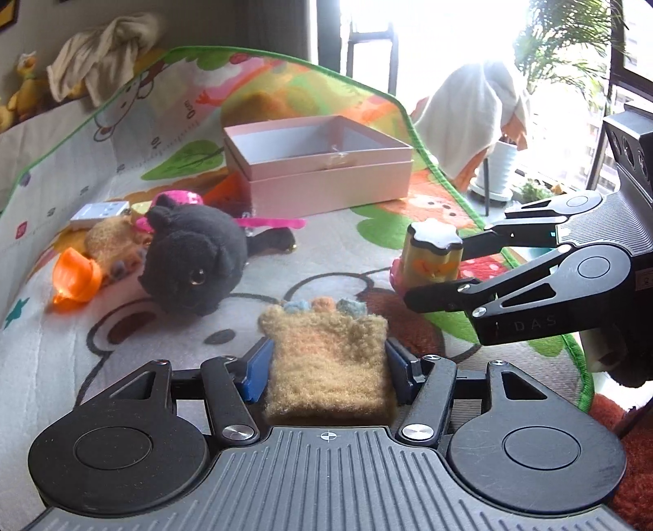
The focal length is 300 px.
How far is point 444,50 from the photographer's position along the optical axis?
1.977 meters

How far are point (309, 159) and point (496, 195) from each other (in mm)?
1824

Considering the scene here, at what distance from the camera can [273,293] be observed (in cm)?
23.0

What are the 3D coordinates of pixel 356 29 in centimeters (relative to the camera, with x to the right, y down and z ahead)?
(32.1, -261.2, 256.7)

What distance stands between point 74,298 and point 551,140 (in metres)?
2.589

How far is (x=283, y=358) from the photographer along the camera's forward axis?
0.138 metres

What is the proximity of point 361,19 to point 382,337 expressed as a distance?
3.455m

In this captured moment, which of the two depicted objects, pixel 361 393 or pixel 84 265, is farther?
pixel 84 265

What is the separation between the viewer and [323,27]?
948 millimetres

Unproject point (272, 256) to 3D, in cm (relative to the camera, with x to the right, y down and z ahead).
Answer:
(-4.9, -1.2, 27.1)

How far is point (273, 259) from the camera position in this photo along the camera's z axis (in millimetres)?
267

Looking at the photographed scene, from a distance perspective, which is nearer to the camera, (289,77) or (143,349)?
(143,349)

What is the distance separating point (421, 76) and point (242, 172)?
2788mm

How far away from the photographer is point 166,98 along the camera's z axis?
1.746 ft

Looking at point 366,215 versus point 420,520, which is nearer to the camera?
point 420,520

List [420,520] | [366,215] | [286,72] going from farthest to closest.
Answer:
1. [286,72]
2. [366,215]
3. [420,520]

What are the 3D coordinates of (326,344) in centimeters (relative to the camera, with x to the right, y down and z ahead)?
(0.0, 3.7, 14.8)

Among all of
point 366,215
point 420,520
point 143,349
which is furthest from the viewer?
point 366,215

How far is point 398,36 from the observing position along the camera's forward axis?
2.205 metres

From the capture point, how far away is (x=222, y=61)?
51.3cm

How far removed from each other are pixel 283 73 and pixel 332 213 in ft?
1.233

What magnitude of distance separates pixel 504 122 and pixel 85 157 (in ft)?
5.003

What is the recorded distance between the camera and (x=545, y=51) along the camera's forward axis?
116.2 cm
